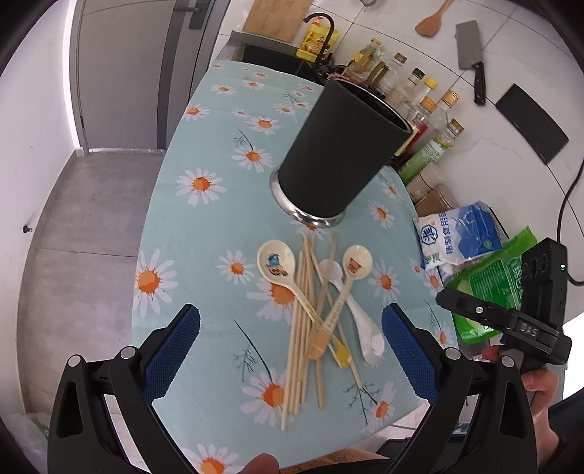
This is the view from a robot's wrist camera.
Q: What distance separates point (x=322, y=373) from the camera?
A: approx. 201 mm
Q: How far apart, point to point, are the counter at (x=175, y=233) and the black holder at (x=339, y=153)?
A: approx. 187 mm
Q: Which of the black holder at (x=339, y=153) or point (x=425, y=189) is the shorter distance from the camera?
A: the black holder at (x=339, y=153)
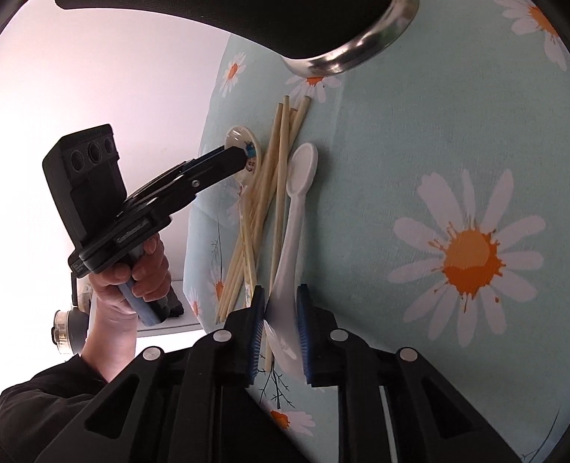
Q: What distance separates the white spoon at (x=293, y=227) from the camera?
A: approx. 120 mm
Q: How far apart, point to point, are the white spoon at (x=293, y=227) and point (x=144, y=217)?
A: approx. 88 mm
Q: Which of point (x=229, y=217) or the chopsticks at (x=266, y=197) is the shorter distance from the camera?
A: the chopsticks at (x=266, y=197)
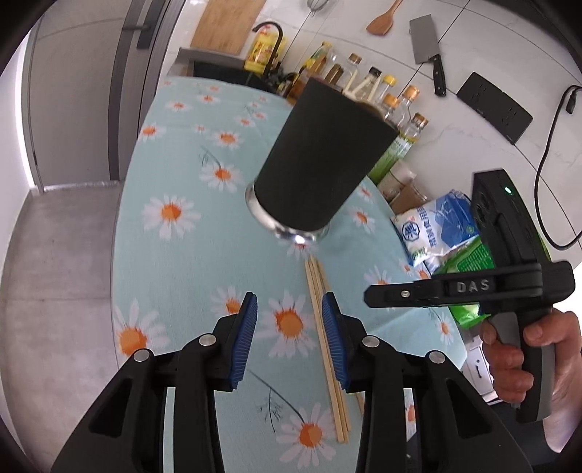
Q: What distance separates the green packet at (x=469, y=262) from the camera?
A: approx. 321 mm
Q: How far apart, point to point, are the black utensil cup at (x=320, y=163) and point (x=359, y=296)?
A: approx. 159 mm
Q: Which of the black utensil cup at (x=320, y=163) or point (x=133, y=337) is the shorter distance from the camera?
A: point (x=133, y=337)
